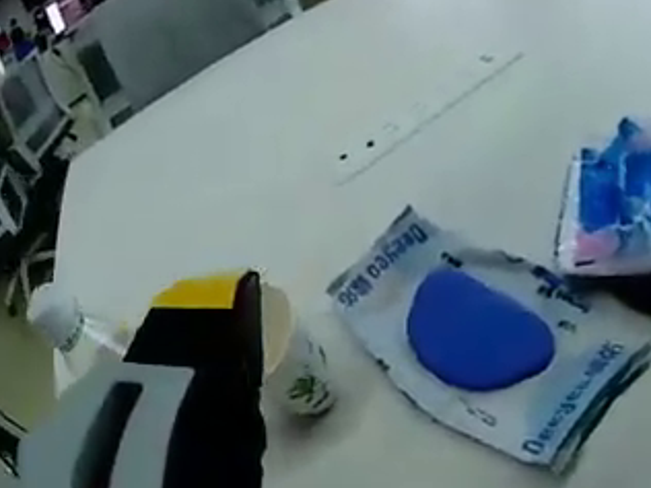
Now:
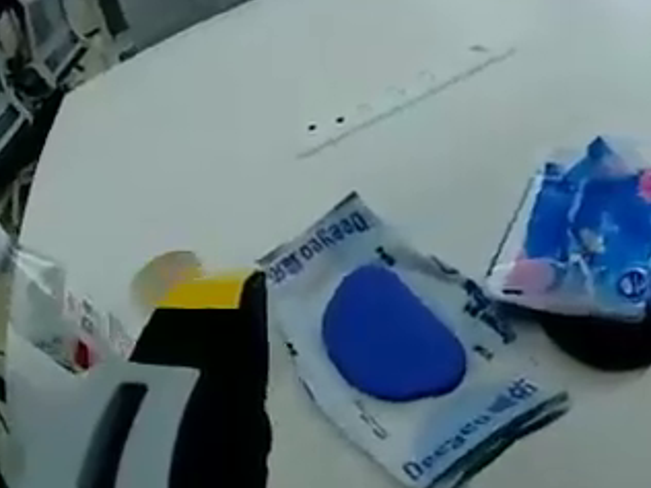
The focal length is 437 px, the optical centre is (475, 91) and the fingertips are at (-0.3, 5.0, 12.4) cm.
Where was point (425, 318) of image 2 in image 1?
[506, 306]
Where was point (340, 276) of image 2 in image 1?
[414, 287]
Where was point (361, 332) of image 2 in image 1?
[447, 333]
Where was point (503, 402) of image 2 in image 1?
[597, 365]
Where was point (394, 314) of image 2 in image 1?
[474, 309]
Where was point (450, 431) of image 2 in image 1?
[557, 402]
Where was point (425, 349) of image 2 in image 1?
[513, 334]
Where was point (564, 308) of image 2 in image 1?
[632, 269]
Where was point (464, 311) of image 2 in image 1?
[539, 294]
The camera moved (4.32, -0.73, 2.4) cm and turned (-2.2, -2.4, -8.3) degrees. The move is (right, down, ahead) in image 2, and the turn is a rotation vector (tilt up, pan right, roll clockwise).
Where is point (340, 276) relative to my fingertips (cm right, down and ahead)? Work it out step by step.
In image 1: (414, 287)
Lens distortion: too large to triangulate
Estimated depth: about 28.3 cm
Right of the camera: about -9.7 cm
Down from the camera: about 13.3 cm
Offset = (right, down, depth) - fingertips = (-9.7, 13.3, 28.3) - (-0.3, 5.0, 12.4) = (-9.4, 8.3, 15.9) cm
Between the fingers? no
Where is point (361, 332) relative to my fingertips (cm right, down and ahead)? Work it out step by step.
In image 1: (447, 333)
Lens distortion: too large to triangulate
Estimated depth: about 24.5 cm
Right of the camera: about -7.4 cm
Down from the camera: about 15.6 cm
Offset = (right, down, depth) - fingertips = (-7.4, 15.6, 24.5) - (-0.3, 5.0, 12.4) = (-7.1, 10.6, 12.1) cm
Between the fingers? no
